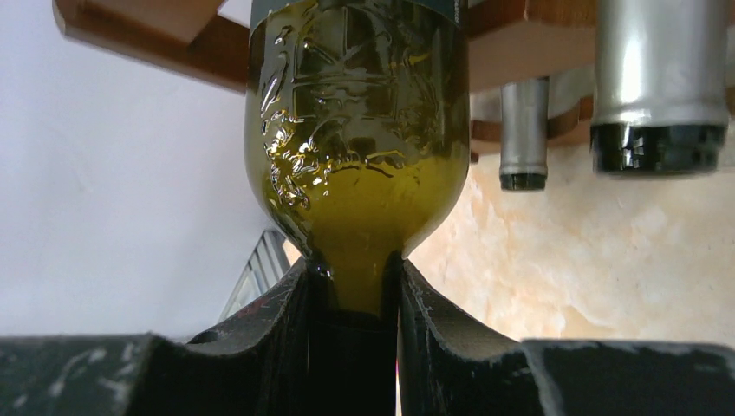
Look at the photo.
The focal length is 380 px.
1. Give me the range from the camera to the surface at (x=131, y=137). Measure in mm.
402 millimeters
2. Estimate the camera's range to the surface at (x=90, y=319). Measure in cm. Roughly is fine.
55 centimeters
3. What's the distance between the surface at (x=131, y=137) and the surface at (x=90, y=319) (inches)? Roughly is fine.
13 inches
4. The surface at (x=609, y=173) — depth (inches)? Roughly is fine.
4 inches
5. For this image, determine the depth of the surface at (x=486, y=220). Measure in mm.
292 millimeters
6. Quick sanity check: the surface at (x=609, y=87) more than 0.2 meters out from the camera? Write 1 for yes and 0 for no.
0
